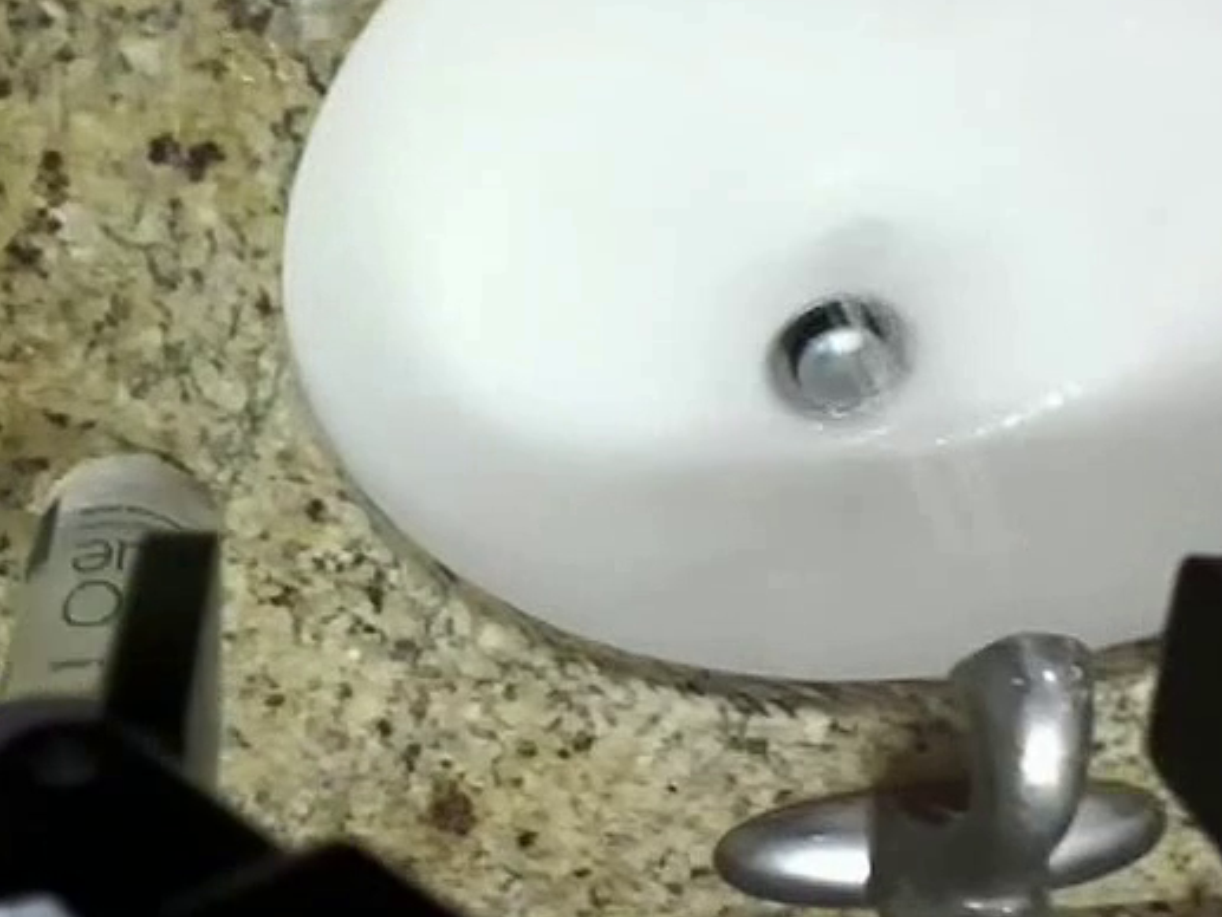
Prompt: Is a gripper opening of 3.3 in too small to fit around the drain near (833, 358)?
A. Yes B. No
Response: B

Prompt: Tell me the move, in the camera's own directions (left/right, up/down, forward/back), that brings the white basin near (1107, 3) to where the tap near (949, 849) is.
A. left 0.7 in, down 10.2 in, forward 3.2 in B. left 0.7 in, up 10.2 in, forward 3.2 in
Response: A

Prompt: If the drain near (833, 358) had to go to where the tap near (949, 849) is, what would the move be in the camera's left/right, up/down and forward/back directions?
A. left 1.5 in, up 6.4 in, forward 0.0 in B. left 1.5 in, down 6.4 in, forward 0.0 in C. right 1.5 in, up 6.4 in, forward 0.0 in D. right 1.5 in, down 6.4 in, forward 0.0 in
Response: D

